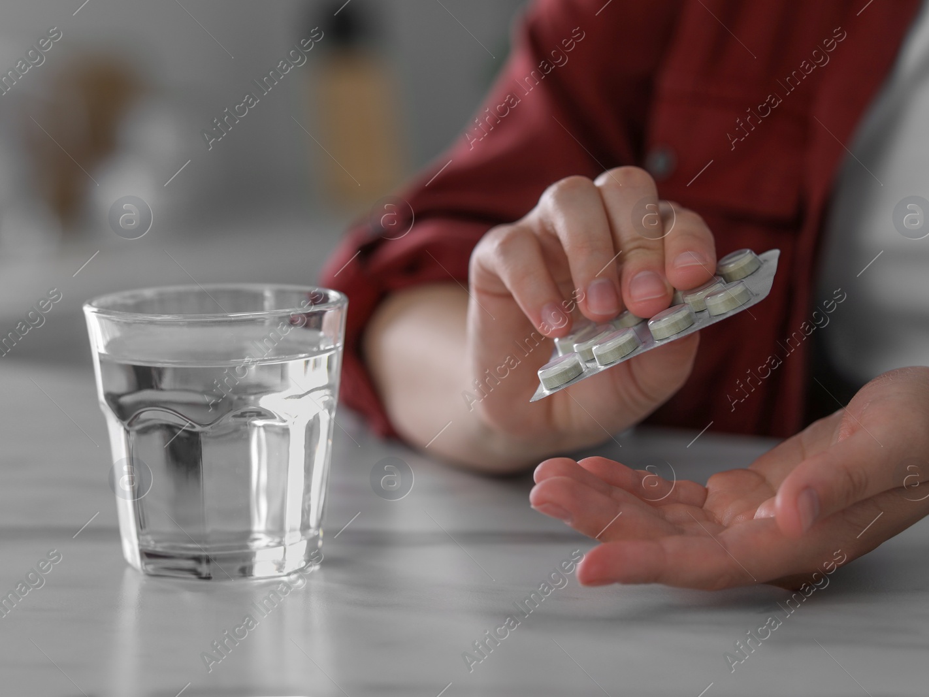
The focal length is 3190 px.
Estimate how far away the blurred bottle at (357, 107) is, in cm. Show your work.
Opposite edges: (341, 0), (363, 213)
Actual size ≈ 21.7 cm
Apparent size = √((363 - 341)² + (213 - 0)²) = 214 px
Distance = focal length · actual size / apparent size = 3190 · 21.7 / 214 = 323.5 cm
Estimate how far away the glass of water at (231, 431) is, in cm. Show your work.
Opposite edges: (214, 285), (214, 580)
Actual size ≈ 9.4 cm
Apparent size = 580 - 285 = 295 px
Distance = focal length · actual size / apparent size = 3190 · 9.4 / 295 = 101.6 cm
